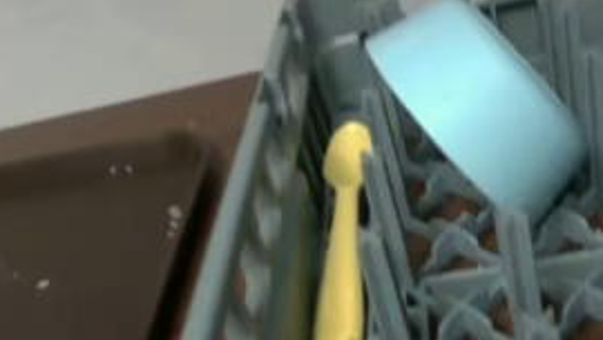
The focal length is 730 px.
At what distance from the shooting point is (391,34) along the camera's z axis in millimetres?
334

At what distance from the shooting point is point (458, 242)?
35.9 cm

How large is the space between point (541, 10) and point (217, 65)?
0.283 metres

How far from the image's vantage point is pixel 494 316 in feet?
1.063

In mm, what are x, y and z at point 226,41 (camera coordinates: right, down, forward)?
(-62, -109, 617)

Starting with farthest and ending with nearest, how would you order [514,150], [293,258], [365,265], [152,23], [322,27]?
1. [152,23]
2. [322,27]
3. [293,258]
4. [514,150]
5. [365,265]

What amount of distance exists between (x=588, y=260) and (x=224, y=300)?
0.174 metres

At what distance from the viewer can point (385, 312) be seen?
10.99 inches

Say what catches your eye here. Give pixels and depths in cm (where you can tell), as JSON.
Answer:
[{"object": "pale yellow spoon", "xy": [342, 253]}, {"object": "light blue bowl", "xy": [472, 97], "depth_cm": 30.1}, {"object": "grey dishwasher rack", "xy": [242, 298], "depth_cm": 27.2}]

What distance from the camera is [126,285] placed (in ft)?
1.419

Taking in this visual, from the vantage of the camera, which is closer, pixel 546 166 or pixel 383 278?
pixel 383 278

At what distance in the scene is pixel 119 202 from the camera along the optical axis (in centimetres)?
51.4

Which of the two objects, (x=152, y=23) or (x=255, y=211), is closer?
(x=255, y=211)

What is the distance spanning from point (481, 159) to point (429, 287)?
3.12 inches

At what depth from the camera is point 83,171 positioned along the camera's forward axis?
1.848 feet

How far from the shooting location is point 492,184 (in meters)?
0.298

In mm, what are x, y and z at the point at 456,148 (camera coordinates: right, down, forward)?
(65, -9, 298)

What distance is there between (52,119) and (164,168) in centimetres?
18.6
